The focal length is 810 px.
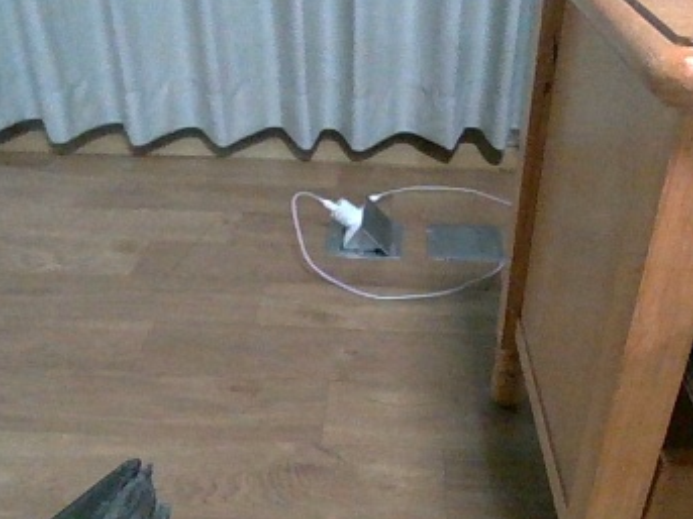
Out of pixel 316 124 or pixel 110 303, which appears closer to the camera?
pixel 110 303

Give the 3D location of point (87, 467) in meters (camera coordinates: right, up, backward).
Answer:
(-0.277, -0.224, -0.866)

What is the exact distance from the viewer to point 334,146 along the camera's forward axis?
167.7 centimetres

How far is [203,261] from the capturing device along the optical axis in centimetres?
126.2

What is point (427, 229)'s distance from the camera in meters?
1.367

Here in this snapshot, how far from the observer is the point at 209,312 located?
44.61 inches

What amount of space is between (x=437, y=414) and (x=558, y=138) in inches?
15.65

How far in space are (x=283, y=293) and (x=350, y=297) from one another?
0.097 metres

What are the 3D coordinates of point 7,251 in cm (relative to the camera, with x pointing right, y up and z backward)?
(-52.7, 1.0, -129.4)

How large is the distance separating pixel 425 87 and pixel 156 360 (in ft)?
2.663

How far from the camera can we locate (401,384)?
98.7cm

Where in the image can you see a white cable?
[342,211]

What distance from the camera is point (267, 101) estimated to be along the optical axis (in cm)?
160.0

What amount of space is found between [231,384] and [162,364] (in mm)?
101

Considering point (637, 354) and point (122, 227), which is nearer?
point (637, 354)

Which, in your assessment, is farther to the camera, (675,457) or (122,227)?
(122,227)

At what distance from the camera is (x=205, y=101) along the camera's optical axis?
1587mm

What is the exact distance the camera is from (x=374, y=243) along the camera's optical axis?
1.301 metres
